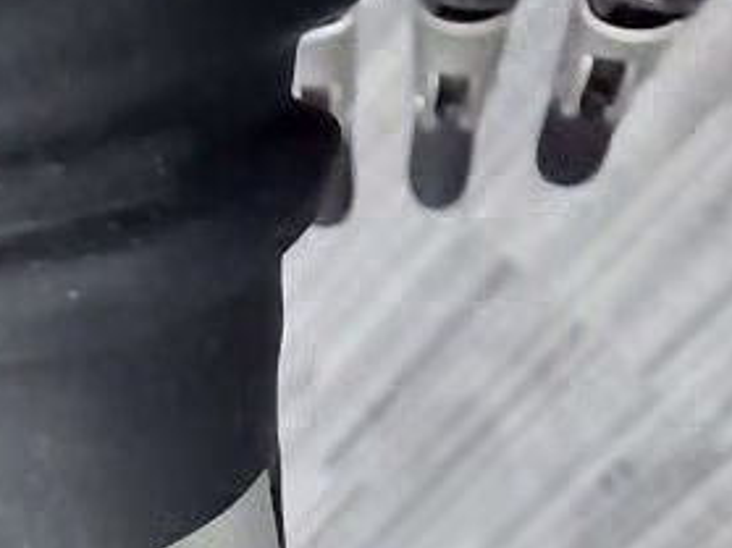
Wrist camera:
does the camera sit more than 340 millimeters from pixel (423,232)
yes
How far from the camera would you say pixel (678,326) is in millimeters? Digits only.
514
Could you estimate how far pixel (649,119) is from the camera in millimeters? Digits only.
528
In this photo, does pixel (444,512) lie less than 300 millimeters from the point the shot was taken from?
no
